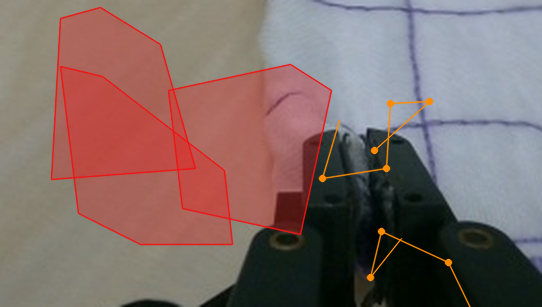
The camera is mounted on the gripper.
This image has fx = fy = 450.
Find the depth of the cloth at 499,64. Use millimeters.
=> 139 mm
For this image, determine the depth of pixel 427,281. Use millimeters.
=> 76 mm
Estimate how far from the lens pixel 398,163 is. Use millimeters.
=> 87 mm
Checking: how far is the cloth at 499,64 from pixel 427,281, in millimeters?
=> 94 mm
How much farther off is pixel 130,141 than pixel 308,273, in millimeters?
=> 74 mm
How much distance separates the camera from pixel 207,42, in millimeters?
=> 152 mm
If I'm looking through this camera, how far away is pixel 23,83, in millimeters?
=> 147 mm
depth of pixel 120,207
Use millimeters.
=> 129 mm
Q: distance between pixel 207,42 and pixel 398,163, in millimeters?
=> 89 mm
